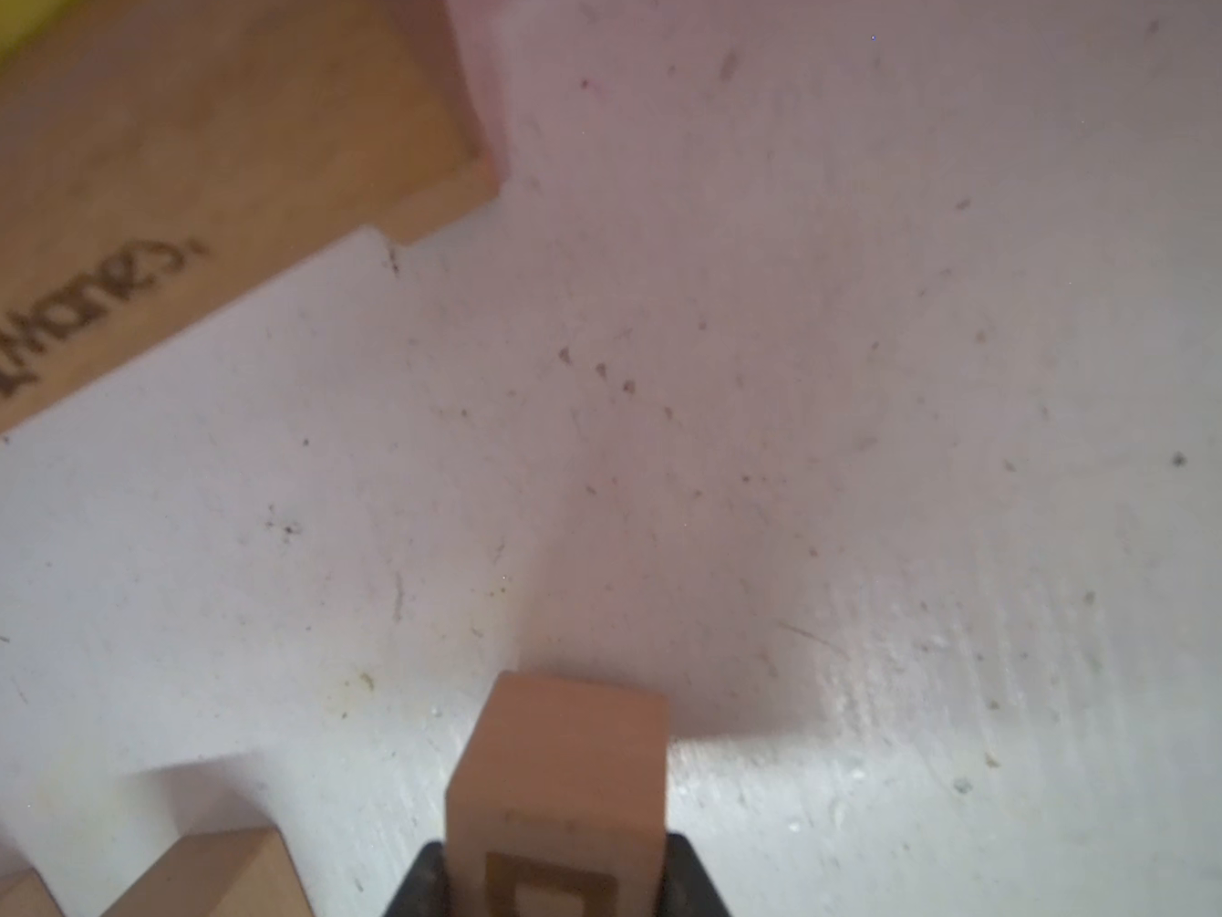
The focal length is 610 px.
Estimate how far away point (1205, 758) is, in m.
0.095
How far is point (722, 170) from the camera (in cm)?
9.0
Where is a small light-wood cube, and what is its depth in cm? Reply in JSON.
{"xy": [555, 806], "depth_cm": 8.3}
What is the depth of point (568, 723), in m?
0.100
